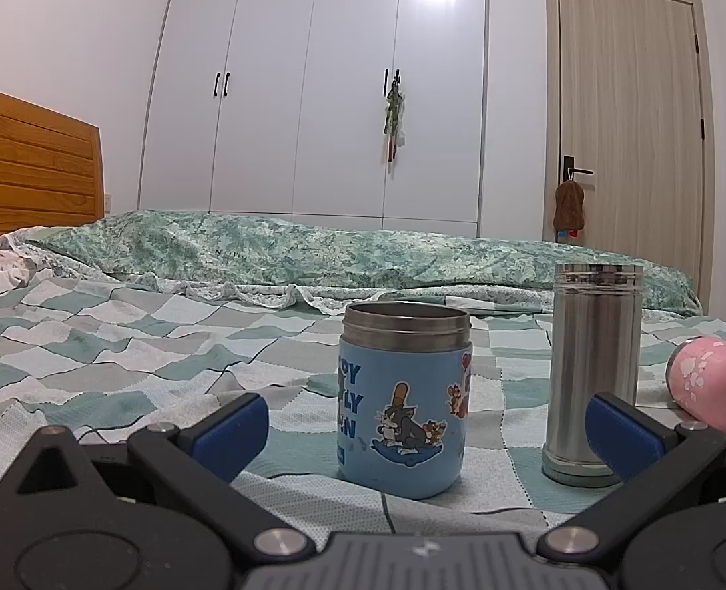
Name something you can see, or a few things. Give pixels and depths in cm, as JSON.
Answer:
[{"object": "tall steel flask", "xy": [592, 367], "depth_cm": 29.6}, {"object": "upright blue cartoon cup", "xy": [405, 406], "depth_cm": 27.2}]

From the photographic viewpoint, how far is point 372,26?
7.087 feet

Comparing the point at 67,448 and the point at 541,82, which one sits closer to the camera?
the point at 67,448

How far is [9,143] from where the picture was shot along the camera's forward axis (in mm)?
1326

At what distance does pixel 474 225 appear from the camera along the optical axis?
86.49 inches

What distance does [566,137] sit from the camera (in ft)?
6.90

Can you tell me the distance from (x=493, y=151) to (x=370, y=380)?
2085 millimetres

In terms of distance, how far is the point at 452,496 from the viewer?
0.930ft

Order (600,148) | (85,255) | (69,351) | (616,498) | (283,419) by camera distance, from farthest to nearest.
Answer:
(600,148) → (85,255) → (69,351) → (283,419) → (616,498)

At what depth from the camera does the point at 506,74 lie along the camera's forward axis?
2.11 meters

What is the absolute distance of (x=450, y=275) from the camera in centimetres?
105.4

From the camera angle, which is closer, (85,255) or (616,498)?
(616,498)

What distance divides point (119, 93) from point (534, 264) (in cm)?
207.7

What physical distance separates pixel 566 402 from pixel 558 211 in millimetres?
2011

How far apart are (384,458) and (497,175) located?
2076mm

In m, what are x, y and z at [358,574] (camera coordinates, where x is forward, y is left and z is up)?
(0.057, 0.002, -0.036)

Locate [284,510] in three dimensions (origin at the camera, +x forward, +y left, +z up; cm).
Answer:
(25.4, 4.5, -11.8)

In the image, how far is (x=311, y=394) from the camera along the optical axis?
0.47m
